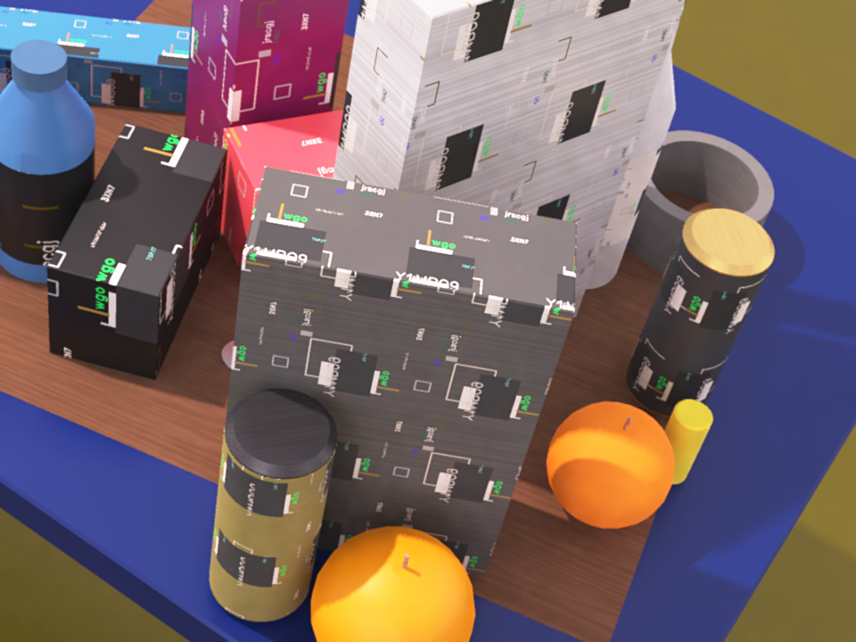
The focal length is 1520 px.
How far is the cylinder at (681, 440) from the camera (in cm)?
84.0
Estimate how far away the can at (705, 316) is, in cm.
86.1
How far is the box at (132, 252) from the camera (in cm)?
92.2
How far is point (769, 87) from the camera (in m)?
2.44
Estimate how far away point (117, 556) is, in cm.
80.3
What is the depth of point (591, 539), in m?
0.86
